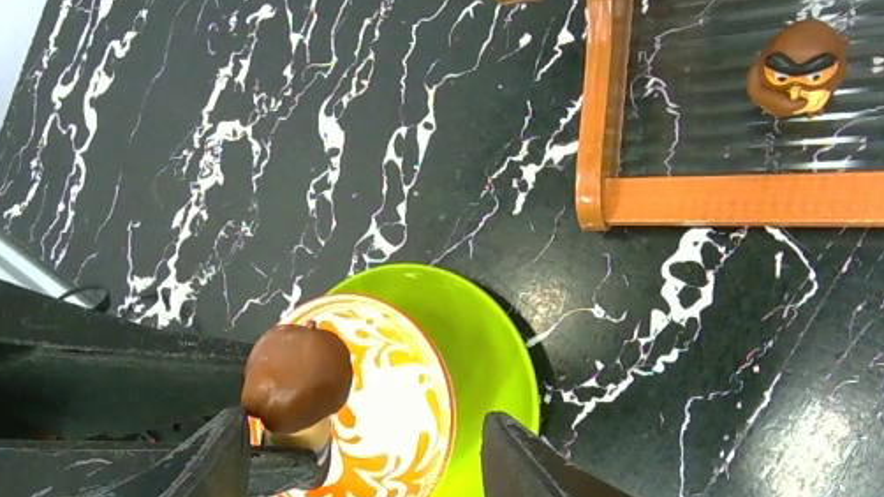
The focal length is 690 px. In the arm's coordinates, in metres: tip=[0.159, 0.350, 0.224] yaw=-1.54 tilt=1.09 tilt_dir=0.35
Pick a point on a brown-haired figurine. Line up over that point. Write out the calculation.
Brown-haired figurine: at (798, 71)
Going straight down, the gripper lands at: (595, 426)
Offset right in the image ≈ 0.092 m
Offset up in the image ≈ 0.122 m
Image right, in the arm's axes = (cos(yaw), sin(yaw)) = (cos(-1.54), sin(-1.54)) = (0.031, -1.000)
Image up, in the arm's axes = (-sin(yaw), cos(yaw)) = (1.000, 0.031)
Move = offset right · image right + offset up · image up = 0.092 · (0.031, -1.000) + 0.122 · (1.000, 0.031) = (0.125, -0.088) m
New position = tip + move = (0.159, 0.350) + (0.125, -0.088) = (0.284, 0.262) m
Length of the move = √(0.125² + (-0.088)²) = 0.153 m
Lined up before moving (within 0.02 m)? 0.153 ≥ 0.02, so no
